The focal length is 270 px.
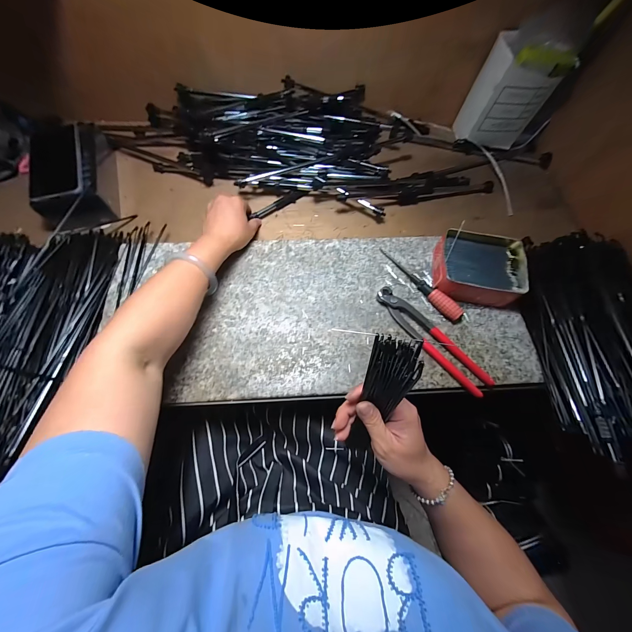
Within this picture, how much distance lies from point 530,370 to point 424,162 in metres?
0.447

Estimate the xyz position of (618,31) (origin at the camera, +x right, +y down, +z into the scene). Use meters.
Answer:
(0.493, -0.464, 0.440)

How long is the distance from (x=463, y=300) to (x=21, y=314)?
644 mm

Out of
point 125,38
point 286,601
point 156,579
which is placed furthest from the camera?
point 125,38

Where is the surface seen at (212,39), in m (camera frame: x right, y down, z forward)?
(-0.185, -0.493, 0.480)

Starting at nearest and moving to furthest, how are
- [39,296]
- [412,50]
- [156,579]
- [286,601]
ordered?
1. [156,579]
2. [286,601]
3. [39,296]
4. [412,50]

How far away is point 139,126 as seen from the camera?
53.8 centimetres

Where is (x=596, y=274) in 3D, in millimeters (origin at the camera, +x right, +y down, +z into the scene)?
(412, -61, 396)

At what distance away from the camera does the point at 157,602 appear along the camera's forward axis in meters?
0.144

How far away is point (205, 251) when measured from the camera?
1.177ft

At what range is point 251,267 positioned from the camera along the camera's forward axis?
439 mm

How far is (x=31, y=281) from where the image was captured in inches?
15.48

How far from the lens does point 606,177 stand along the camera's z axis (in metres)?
0.513

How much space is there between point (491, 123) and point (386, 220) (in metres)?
0.294

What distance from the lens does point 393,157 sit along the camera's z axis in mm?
587

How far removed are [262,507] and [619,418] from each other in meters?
0.472

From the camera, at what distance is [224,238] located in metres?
0.383

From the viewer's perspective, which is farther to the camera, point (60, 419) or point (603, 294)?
point (603, 294)

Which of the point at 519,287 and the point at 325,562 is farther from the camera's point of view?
the point at 519,287

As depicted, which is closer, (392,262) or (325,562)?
(325,562)

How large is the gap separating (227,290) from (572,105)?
76.2cm

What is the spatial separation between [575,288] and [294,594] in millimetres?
512

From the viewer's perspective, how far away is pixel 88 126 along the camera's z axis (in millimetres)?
484
